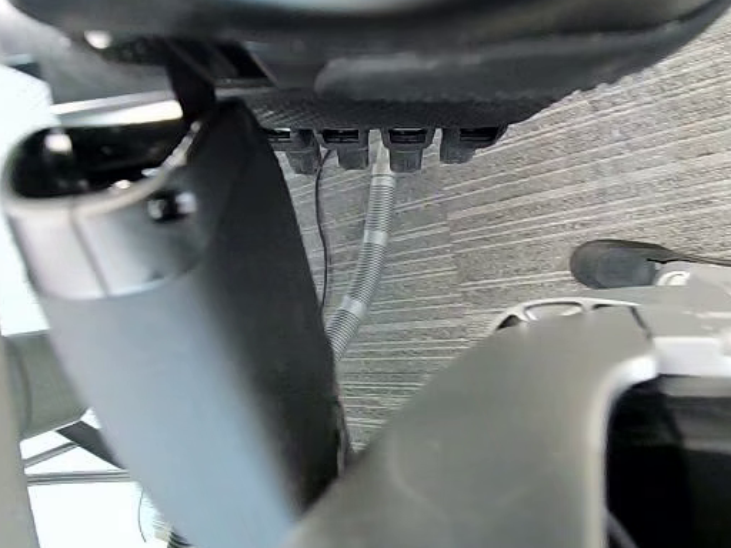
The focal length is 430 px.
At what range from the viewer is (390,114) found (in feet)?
0.27

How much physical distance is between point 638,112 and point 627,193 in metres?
0.10

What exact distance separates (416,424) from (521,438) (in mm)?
16

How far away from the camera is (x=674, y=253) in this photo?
507mm

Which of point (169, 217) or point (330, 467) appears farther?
point (330, 467)

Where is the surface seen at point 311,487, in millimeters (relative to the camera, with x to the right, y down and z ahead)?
(-8, 32, 66)

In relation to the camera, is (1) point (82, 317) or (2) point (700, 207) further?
(2) point (700, 207)

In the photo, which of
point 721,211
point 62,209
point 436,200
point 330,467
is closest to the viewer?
point 62,209

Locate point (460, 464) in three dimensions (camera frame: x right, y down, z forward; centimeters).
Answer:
(1.3, 2.6, 6.1)

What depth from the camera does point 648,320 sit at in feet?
0.29

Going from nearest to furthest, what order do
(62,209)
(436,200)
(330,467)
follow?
1. (62,209)
2. (330,467)
3. (436,200)

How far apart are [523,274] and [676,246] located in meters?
0.18

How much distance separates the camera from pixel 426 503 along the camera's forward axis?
0.06 m

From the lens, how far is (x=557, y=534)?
0.05 meters

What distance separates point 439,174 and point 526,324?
0.60 m

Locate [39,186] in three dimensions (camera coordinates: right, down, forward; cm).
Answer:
(-3.9, -1.0, 5.2)

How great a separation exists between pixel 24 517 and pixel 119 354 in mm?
274

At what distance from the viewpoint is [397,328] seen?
29.51 inches

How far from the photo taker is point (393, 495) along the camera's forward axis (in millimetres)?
59

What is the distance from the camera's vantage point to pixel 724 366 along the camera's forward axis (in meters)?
0.08

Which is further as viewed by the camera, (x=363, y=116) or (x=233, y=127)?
(x=363, y=116)

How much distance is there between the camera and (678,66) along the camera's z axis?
48.1 cm
